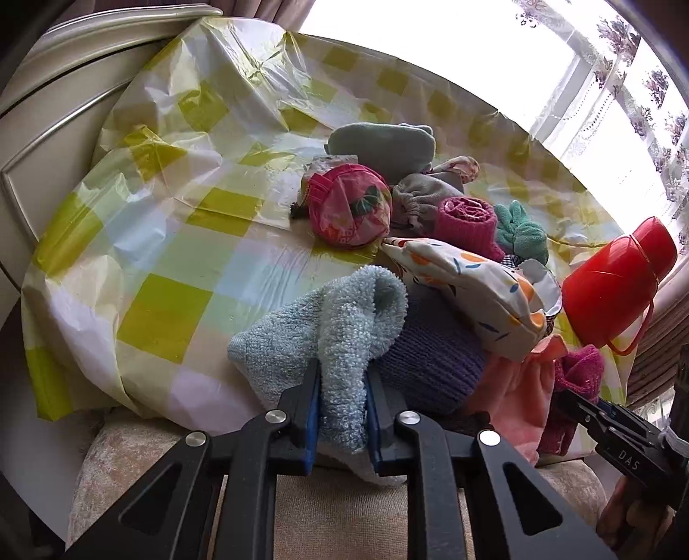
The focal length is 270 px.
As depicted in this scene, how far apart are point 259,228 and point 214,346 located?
10.8cm

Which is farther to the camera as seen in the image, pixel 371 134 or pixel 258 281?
pixel 371 134

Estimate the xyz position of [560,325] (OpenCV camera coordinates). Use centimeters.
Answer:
(30.5, 3.9, 27.2)

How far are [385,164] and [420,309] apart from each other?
19.6 cm

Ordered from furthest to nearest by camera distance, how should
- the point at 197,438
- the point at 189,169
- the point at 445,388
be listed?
1. the point at 189,169
2. the point at 445,388
3. the point at 197,438

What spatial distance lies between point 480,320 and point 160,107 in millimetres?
312

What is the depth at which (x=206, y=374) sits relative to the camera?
0.442 ft

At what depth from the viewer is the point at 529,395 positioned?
0.158 m

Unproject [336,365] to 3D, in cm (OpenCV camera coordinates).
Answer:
(-0.1, 2.6, 10.0)

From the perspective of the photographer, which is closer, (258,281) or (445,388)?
(445,388)

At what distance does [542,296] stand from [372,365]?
18.6 cm

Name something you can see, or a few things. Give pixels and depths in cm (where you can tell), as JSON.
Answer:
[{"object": "light blue towel", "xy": [327, 336], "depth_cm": 10.8}, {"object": "plastic checked tablecloth", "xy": [172, 241], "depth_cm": 17.7}, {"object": "printed fabric pouch", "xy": [470, 280], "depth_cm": 11.9}, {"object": "cream panelled cabinet", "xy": [48, 142]}]

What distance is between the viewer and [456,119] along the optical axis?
1.382 ft

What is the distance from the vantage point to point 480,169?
44.9 centimetres

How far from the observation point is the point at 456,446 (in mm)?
66

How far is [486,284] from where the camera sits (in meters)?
0.119

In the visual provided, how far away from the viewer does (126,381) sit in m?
0.115

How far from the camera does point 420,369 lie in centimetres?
12.3
